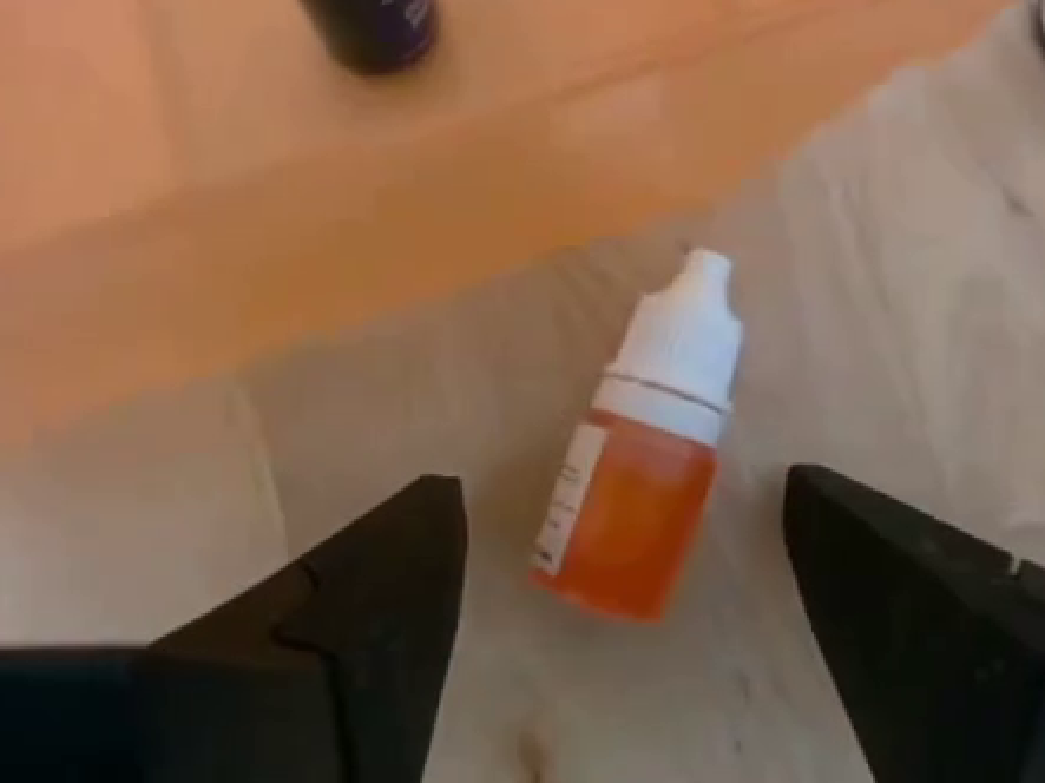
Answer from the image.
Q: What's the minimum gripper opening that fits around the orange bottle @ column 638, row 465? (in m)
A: I'd say 0.017 m.
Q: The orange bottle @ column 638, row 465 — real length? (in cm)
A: 5.1 cm end to end.
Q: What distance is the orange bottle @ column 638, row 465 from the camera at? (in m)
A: The camera is 0.098 m from the orange bottle @ column 638, row 465.
